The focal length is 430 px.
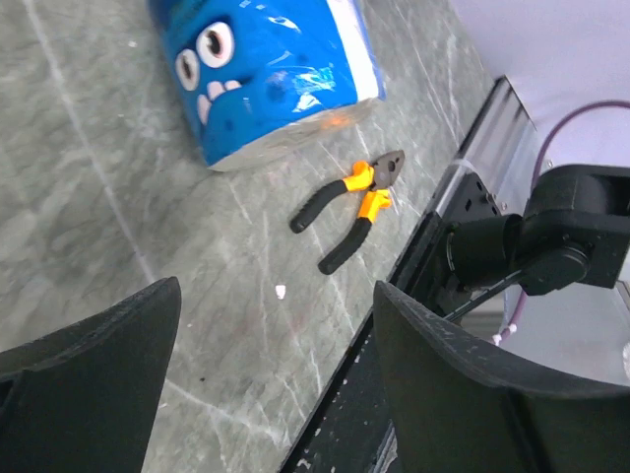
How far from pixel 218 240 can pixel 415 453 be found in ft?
0.637

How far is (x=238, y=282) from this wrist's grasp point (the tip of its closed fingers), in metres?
0.129

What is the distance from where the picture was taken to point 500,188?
0.507 m

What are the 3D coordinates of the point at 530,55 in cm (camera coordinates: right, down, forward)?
(26.4, -22.3, 53.6)

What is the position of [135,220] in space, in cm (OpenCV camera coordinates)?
(-10.2, -0.9, 23.6)

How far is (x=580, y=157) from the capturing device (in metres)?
0.595

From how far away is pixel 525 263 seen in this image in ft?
1.099

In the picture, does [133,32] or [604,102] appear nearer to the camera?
[133,32]

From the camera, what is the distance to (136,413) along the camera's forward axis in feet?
0.342

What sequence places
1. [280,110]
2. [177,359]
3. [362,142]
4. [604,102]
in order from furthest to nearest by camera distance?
1. [604,102]
2. [362,142]
3. [177,359]
4. [280,110]

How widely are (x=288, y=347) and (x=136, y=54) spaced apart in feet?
0.691

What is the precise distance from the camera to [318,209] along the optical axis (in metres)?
0.311

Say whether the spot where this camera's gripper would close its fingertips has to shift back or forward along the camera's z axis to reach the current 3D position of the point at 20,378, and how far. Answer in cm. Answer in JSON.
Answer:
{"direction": "back", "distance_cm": 8.9}

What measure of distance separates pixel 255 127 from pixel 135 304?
0.113 meters

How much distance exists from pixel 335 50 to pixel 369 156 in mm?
180

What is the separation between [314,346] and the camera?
0.992ft

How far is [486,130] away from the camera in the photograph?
20.22 inches

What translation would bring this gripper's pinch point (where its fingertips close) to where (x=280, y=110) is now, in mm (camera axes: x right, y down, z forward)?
(-2, -76, 46)

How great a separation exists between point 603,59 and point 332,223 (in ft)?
1.338

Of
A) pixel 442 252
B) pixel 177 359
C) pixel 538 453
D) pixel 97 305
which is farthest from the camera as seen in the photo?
pixel 442 252

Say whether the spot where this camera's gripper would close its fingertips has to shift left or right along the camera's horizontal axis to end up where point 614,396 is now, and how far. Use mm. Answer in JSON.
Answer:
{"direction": "right", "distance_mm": 44}

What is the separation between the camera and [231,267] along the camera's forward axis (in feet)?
0.890

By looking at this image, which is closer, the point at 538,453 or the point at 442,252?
the point at 538,453

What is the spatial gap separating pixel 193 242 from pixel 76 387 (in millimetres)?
187

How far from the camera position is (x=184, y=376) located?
240 mm

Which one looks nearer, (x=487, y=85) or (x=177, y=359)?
(x=177, y=359)

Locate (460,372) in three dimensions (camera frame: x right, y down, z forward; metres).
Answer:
(0.025, 0.024, 0.075)
